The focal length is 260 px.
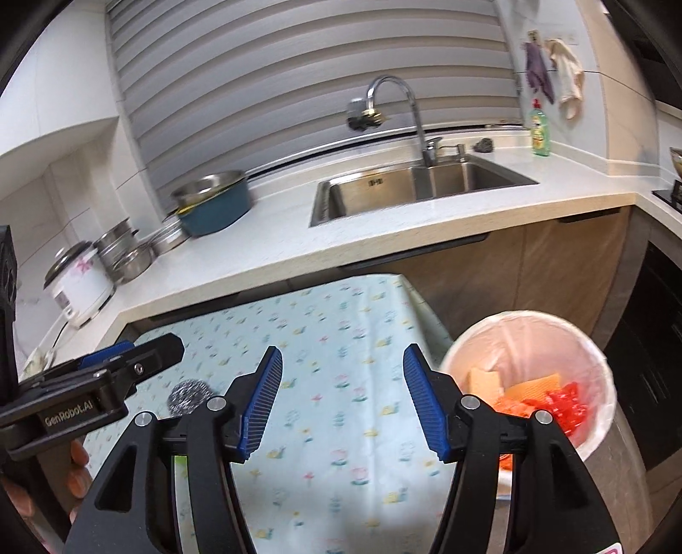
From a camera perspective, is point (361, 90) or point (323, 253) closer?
point (323, 253)

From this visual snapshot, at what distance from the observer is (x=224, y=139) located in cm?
83.6

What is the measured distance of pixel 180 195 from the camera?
713 millimetres

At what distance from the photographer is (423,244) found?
448 millimetres

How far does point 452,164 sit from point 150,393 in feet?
3.380

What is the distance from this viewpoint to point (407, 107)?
0.806m

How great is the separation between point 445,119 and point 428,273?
0.746 metres

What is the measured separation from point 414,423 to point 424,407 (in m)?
0.181

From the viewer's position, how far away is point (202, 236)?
78.4cm

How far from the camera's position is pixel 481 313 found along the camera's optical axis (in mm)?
578

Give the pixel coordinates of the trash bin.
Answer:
(597, 362)

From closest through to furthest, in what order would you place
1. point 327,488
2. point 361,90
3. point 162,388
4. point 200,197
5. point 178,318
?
point 327,488 → point 162,388 → point 178,318 → point 200,197 → point 361,90

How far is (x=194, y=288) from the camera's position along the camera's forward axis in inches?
19.11

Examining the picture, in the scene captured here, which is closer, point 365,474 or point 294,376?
point 365,474

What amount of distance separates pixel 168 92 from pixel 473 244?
3.954ft

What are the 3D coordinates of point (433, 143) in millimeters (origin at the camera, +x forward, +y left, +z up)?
(754, -304, 480)

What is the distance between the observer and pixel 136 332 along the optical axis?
0.565 m

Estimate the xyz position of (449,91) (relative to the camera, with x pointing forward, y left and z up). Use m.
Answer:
(0.752, -0.412, 0.755)
